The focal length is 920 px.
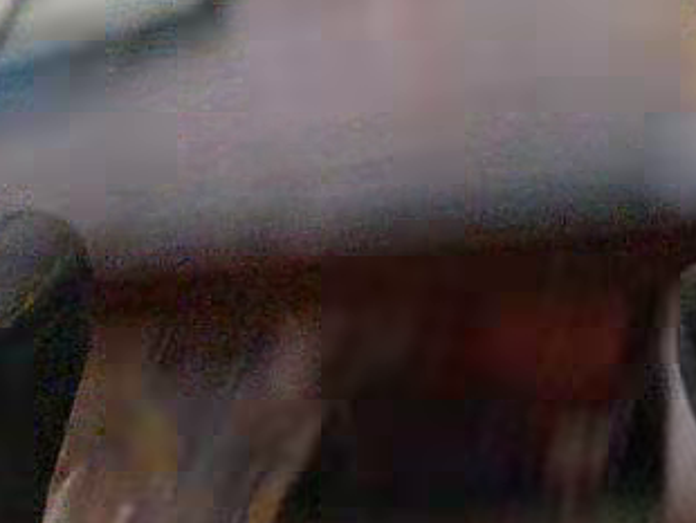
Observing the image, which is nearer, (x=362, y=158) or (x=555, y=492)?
(x=362, y=158)

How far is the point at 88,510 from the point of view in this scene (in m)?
0.933

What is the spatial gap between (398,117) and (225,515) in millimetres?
673

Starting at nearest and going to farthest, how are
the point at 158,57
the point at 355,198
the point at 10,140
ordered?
the point at 355,198
the point at 10,140
the point at 158,57

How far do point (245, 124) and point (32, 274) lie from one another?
0.955 ft

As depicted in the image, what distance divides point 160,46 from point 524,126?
22.1cm

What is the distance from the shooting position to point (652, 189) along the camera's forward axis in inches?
11.67

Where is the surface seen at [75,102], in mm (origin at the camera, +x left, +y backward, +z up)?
(128, -419, 75)

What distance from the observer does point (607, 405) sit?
98.8 centimetres

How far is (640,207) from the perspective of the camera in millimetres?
299

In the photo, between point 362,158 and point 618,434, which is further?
point 618,434

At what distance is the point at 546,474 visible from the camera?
1052mm

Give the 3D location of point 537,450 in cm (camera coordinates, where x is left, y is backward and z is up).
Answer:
(-21.3, -103.0, -21.0)

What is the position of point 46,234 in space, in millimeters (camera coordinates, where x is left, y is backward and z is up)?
(31, -92, 3)

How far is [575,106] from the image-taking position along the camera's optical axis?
1.120 feet

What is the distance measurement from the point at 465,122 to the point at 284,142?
0.070 meters

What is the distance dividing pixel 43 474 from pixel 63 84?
385 mm

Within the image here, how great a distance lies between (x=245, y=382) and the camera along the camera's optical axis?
0.967 meters

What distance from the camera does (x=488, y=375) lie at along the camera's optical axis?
97.5 centimetres

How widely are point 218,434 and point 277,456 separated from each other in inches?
2.61

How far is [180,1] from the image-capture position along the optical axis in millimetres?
482

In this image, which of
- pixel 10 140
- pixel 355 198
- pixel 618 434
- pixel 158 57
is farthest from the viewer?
pixel 618 434
